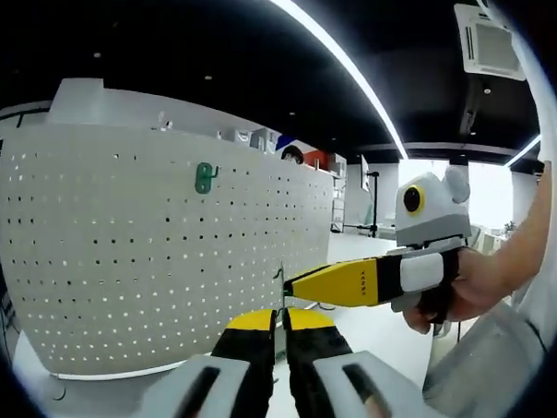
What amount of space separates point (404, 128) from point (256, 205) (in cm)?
454.5

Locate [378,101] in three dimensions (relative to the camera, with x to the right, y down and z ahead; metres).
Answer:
(1.446, -1.582, 2.246)

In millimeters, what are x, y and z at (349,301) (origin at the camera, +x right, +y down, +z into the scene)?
(41, 53, 99)

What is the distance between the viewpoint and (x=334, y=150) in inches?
191.32

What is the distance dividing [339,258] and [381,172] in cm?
483.0

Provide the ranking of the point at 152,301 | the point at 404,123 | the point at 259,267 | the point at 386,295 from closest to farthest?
the point at 386,295 → the point at 152,301 → the point at 259,267 → the point at 404,123

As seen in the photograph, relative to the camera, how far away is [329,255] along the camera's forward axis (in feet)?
3.697

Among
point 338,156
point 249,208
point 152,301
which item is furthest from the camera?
point 338,156

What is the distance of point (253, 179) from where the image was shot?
12.94 inches

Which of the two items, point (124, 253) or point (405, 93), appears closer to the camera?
point (124, 253)

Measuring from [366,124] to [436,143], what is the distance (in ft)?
7.145

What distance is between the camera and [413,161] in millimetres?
4463

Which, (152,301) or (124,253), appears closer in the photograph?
(124,253)

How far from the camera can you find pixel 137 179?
194 mm

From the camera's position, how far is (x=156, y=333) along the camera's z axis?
204mm

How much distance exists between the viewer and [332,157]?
4.634 m

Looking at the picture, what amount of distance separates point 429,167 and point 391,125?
8.392ft

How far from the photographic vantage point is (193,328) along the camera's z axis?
25.1cm

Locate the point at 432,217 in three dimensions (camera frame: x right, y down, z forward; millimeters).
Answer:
(129, 5, 126)

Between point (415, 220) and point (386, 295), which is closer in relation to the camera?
point (386, 295)

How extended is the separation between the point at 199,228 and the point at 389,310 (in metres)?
0.551

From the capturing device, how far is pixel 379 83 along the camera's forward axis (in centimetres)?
220.8

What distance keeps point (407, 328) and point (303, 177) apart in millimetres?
466
